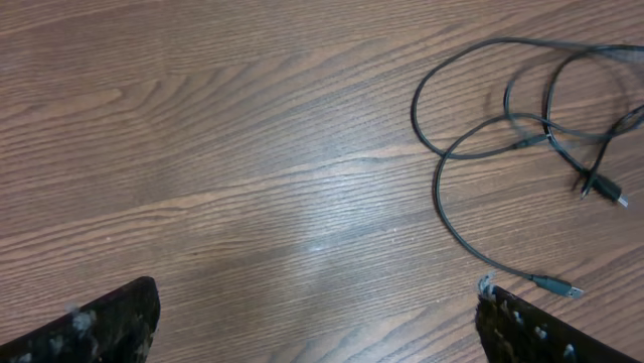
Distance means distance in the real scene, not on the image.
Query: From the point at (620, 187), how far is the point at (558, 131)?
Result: It's about 88 millimetres.
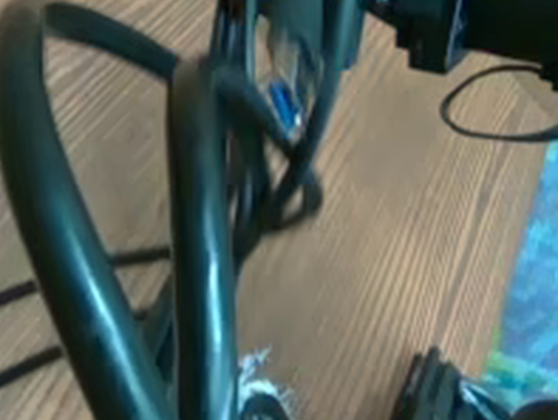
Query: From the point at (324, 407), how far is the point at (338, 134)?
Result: It's about 215 millimetres.
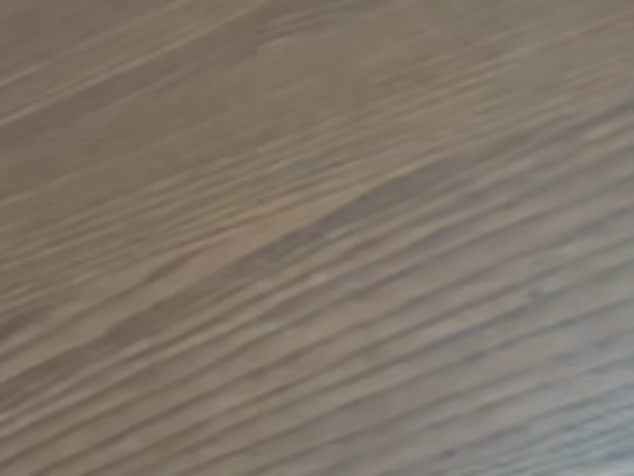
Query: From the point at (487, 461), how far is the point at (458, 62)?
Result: It's about 150 millimetres.
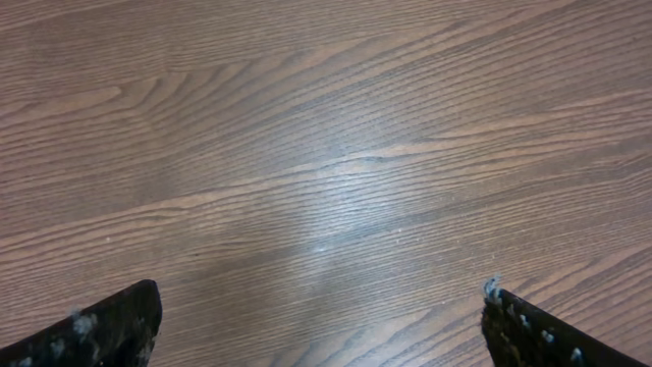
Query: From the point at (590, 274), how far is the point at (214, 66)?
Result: It's about 438 millimetres.
